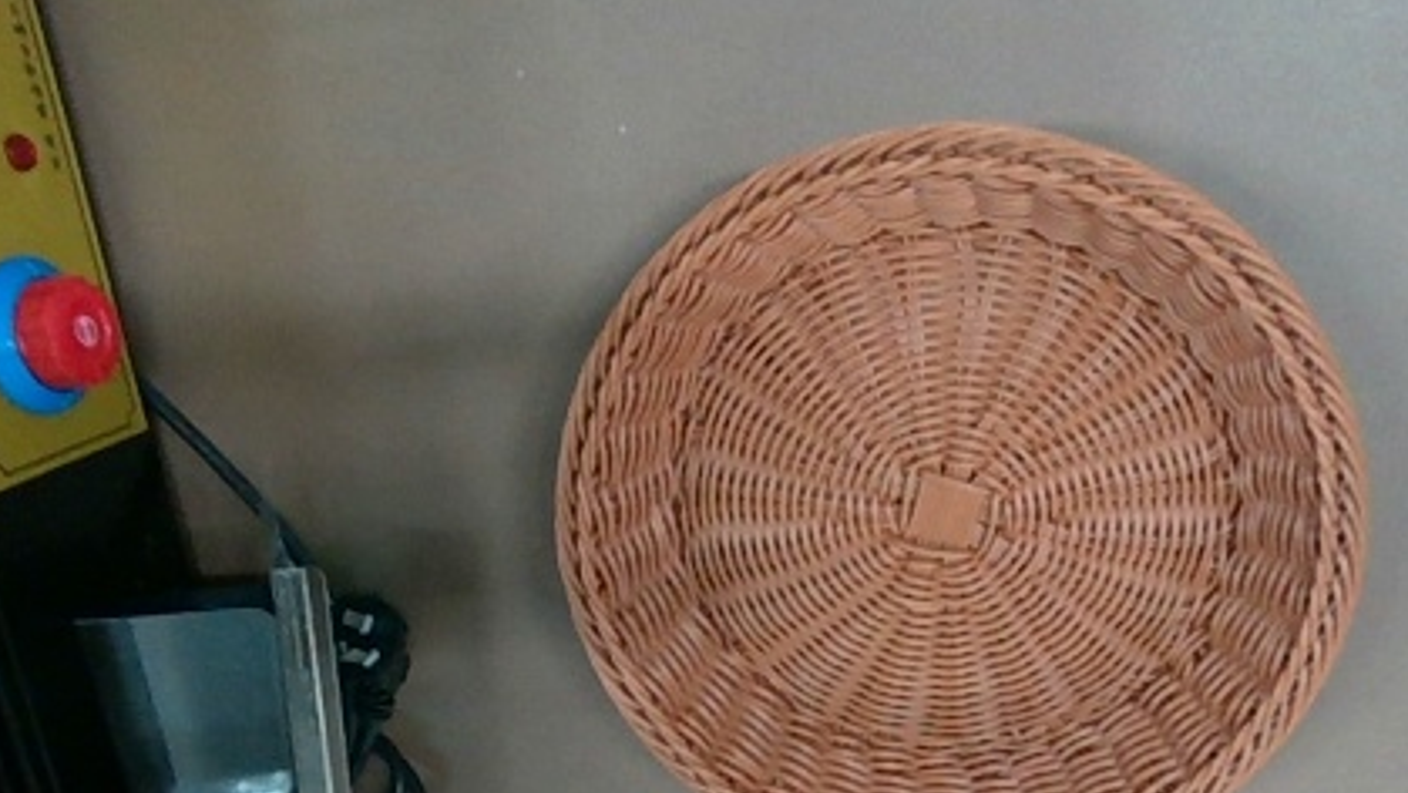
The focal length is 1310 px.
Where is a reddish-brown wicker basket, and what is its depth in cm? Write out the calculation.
Pixel: (966, 465)
Edges: (559, 505), (1362, 505)
Size in pixels = 1362 - 559 = 803 px
True size ≈ 28.8 cm
Distance from the camera = focal length × true size / size in pixels = 1310 × 28.8 / 803 = 47.0 cm
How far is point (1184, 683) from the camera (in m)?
0.51
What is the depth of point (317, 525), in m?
0.57
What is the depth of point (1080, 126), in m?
0.47
